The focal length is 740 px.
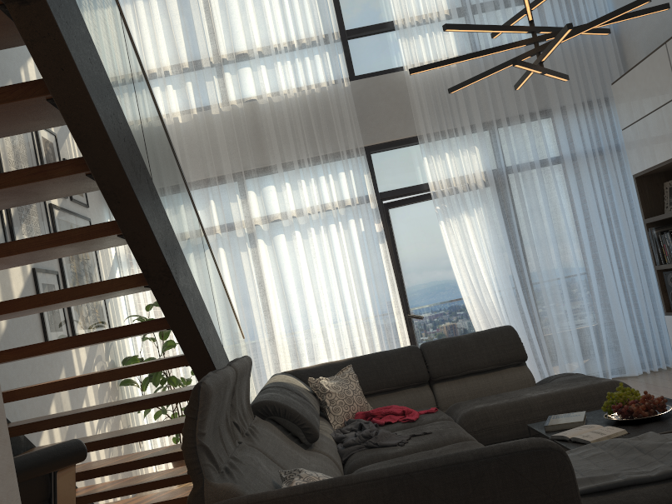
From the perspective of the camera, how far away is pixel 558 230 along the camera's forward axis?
6559 mm

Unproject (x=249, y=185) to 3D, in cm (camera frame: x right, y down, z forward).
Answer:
(-78, -60, 662)

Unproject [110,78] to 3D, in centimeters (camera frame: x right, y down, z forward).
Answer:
(-78, -60, 255)

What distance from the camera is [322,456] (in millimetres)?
3265

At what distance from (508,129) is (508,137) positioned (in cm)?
7

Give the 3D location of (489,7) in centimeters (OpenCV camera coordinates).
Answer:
(136, -217, 664)

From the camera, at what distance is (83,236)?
255 cm

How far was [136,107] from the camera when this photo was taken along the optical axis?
2918mm

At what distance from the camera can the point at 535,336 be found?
6.40 meters

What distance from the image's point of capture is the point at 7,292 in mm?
4119

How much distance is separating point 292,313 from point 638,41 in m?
3.77

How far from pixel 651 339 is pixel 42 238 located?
546cm

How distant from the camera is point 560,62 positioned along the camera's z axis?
6.61 meters

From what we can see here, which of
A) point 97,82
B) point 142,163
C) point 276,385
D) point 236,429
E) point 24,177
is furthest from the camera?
point 276,385

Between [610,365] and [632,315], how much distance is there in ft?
1.57

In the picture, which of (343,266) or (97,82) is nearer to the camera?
(97,82)

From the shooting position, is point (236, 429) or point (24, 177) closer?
point (24, 177)

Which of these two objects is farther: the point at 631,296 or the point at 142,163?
the point at 631,296

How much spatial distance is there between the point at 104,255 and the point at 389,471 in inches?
187

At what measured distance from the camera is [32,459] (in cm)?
109

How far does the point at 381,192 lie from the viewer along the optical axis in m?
6.75

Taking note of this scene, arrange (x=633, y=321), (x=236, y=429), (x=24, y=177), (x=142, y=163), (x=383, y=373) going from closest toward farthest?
(x=24, y=177) → (x=142, y=163) → (x=236, y=429) → (x=383, y=373) → (x=633, y=321)

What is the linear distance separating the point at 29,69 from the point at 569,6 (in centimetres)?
460
